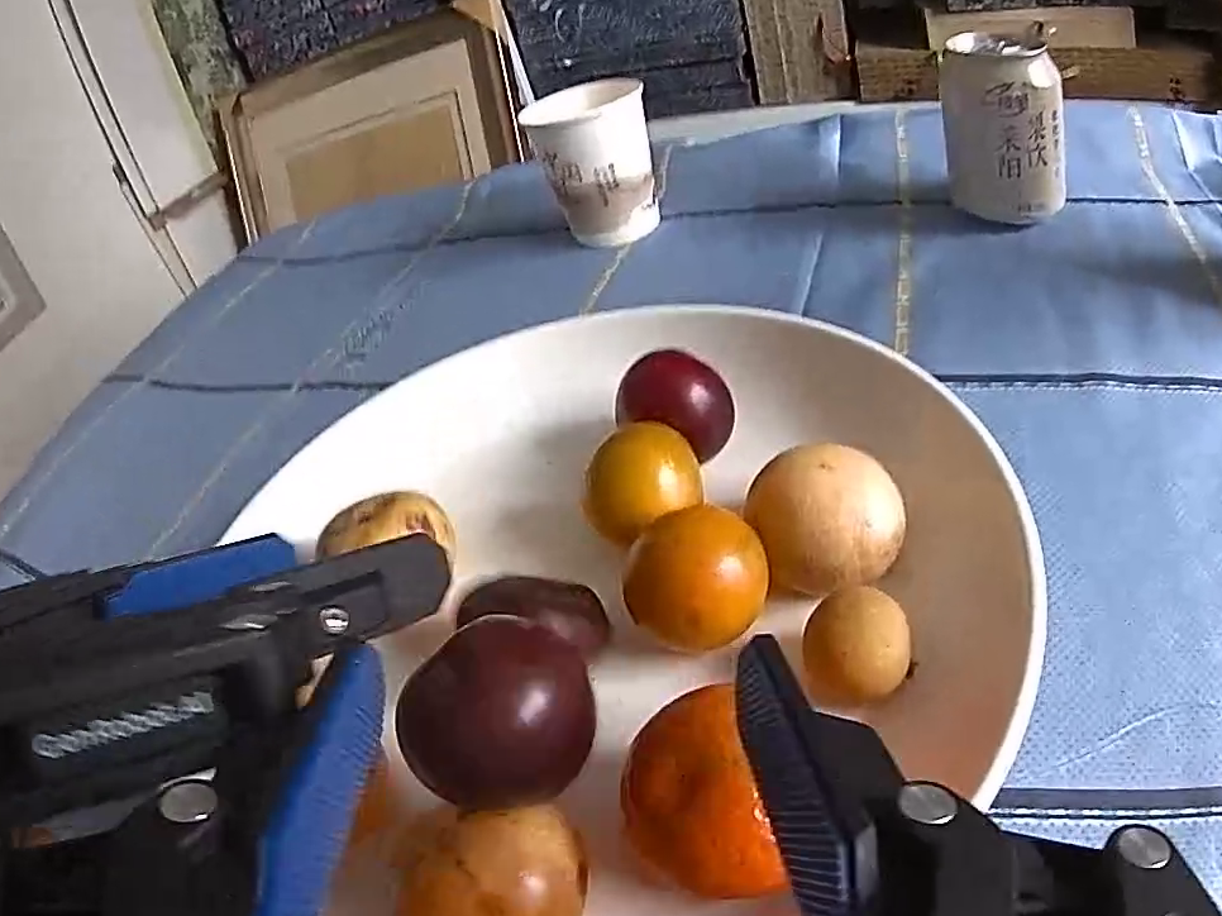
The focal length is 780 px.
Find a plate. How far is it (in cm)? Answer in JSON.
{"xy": [497, 429], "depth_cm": 30.1}
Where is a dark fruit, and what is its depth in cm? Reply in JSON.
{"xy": [497, 720], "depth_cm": 15.3}
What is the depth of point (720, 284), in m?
0.372
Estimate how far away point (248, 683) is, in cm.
10.8
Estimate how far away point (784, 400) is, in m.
0.260
